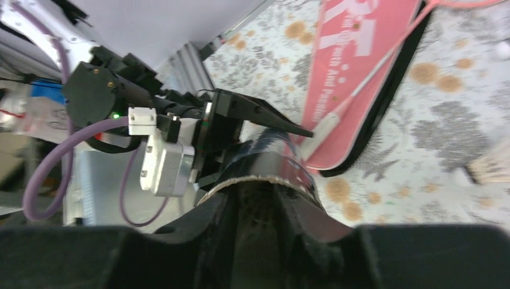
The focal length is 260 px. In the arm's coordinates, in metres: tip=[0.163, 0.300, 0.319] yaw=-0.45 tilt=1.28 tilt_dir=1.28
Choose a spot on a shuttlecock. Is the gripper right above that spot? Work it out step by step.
Shuttlecock: at (488, 170)
Going straight down, the gripper lands at: (349, 222)
Error right in the image ≈ 0.186 m
Error up in the image ≈ 0.059 m
Image right, in the arm's axes = (cos(yaw), sin(yaw)) = (cos(-0.45), sin(-0.45)) = (0.900, -0.435)
Image up, in the arm's axes = (-sin(yaw), cos(yaw)) = (0.435, 0.900)
Move = error right · image right + error up · image up = 0.186 · (0.900, -0.435) + 0.059 · (0.435, 0.900) = (0.193, -0.028) m
Goal = tip + move = (0.163, 0.300) + (0.193, -0.028) = (0.356, 0.272) m
Distance to move = √(0.193² + (-0.028)²) = 0.195 m
Lined up (within 0.02 m)? 0.195 ≥ 0.02, so no
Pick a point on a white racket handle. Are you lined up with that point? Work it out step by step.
White racket handle: at (330, 121)
Going straight down, the gripper lands at: (349, 222)
Error right in the image ≈ -0.006 m
Error up in the image ≈ 0.159 m
Image right, in the arm's axes = (cos(yaw), sin(yaw)) = (cos(-0.45), sin(-0.45)) = (0.900, -0.435)
Image up, in the arm's axes = (-sin(yaw), cos(yaw)) = (0.435, 0.900)
Move = error right · image right + error up · image up = -0.006 · (0.900, -0.435) + 0.159 · (0.435, 0.900) = (0.064, 0.146) m
Goal = tip + move = (0.163, 0.300) + (0.064, 0.146) = (0.227, 0.446) m
Distance to move = √(0.064² + 0.146²) = 0.159 m
Lined up (within 0.02 m)? 0.159 ≥ 0.02, so no
